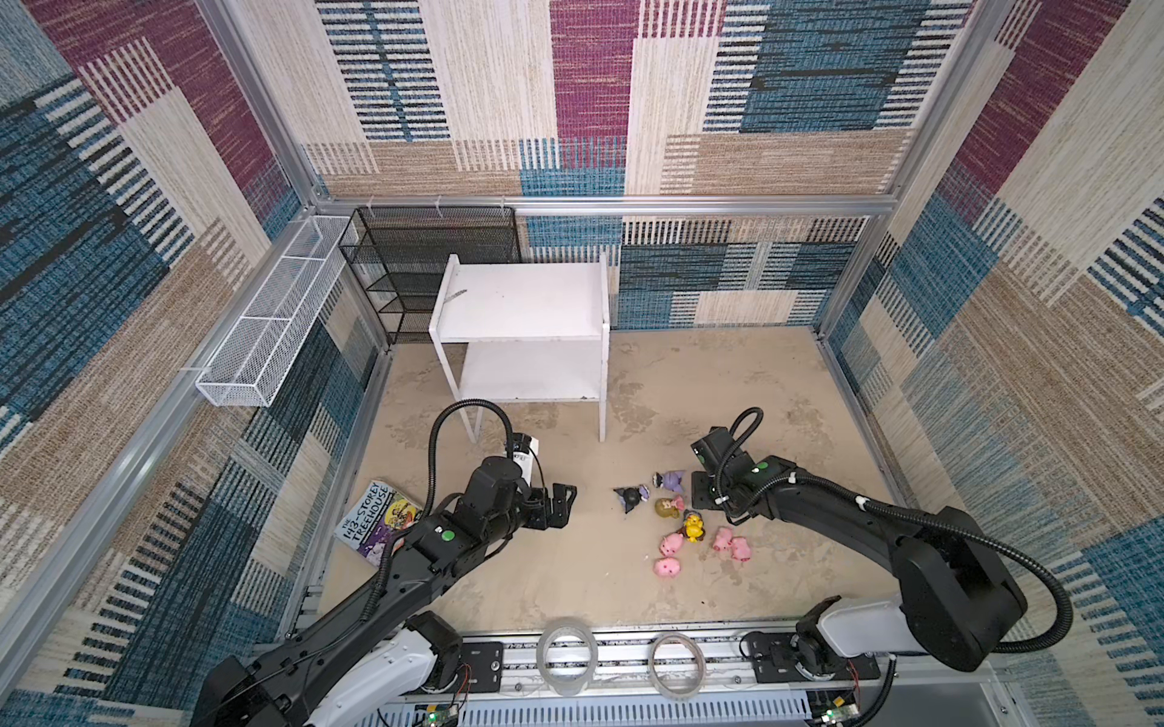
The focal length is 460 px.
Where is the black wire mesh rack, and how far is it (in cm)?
(399, 262), 109.7 cm
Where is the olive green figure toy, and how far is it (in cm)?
(664, 506), 89.4 cm
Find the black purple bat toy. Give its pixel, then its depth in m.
(630, 496), 0.917 m
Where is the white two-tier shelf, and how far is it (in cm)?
(555, 335), 76.5 cm
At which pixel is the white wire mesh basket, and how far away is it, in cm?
(264, 338), 75.5 cm
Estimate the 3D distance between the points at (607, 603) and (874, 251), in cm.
95.9
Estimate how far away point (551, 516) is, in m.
0.717
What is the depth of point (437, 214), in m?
0.950
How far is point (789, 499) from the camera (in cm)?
59.3
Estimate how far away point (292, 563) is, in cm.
88.2
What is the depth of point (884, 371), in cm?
103.5
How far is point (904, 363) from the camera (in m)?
0.966
